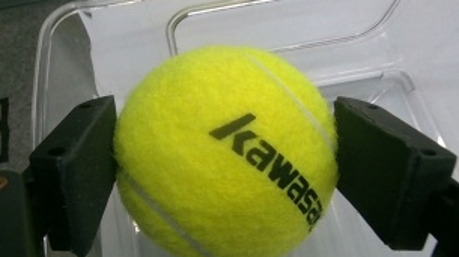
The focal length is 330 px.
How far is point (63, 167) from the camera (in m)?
0.068
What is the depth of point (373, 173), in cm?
8.2
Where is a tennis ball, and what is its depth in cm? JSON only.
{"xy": [226, 130], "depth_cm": 6.7}
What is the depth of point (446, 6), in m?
0.185
